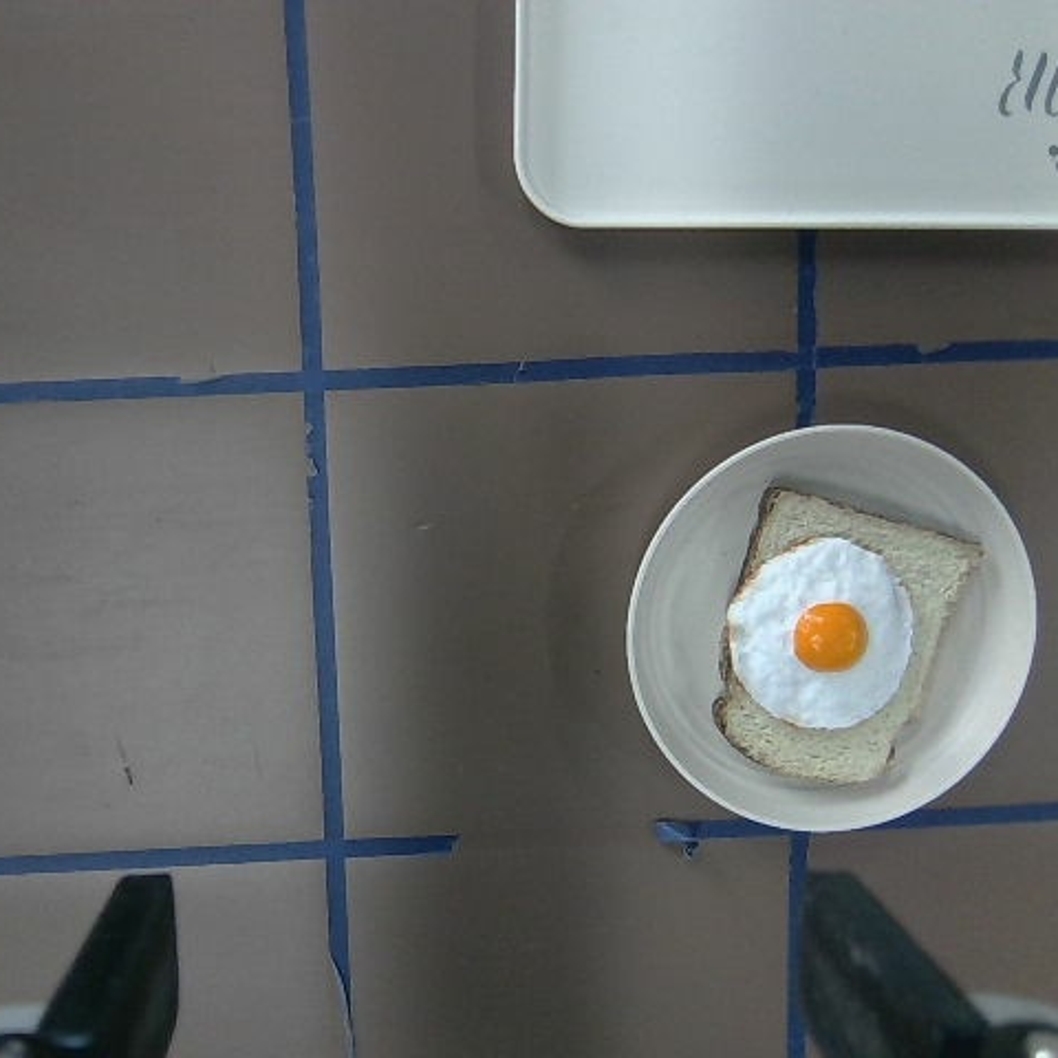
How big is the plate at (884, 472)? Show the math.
True size ≈ 19.8 cm
Edge pixels: (627, 628), (1034, 628)
Size in pixels = 1034 − 627 = 407 px
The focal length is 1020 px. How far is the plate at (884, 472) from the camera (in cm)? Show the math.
Distance from the camera = focal length × true size ÷ size in pixels = 1020 × 19.8 ÷ 407 = 49.6 cm
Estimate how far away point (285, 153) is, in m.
0.48
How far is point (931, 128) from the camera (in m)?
0.48
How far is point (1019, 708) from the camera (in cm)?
52.4
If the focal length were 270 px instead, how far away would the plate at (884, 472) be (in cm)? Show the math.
Distance from the camera = focal length × true size ÷ size in pixels = 270 × 19.8 ÷ 407 = 13.1 cm
